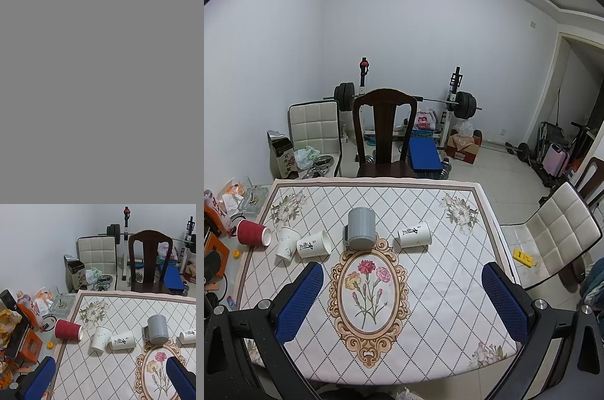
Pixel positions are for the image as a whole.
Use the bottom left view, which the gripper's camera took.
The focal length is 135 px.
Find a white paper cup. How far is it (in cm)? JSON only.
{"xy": [100, 339], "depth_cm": 49.9}
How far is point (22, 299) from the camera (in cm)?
48.2
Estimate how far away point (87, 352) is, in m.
0.529
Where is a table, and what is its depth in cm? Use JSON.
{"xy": [109, 399], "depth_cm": 40.7}
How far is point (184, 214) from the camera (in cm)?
136.6
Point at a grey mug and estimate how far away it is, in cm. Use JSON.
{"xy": [157, 330], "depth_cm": 48.9}
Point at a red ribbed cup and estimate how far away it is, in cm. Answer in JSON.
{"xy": [68, 330], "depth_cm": 52.3}
